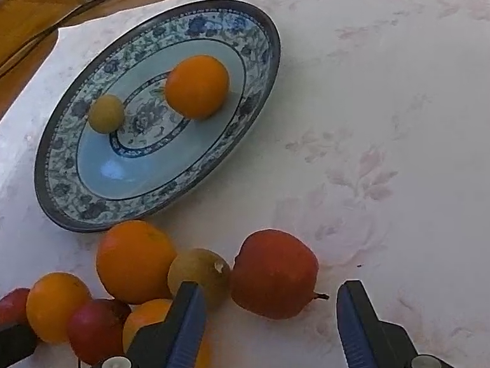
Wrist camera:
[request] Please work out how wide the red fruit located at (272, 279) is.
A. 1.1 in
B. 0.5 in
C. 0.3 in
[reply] A
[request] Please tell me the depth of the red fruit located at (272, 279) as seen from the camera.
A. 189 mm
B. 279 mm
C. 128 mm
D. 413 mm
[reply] C
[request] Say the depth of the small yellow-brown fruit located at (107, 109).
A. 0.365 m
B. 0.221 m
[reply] B
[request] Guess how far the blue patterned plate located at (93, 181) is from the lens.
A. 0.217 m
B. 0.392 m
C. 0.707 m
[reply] A
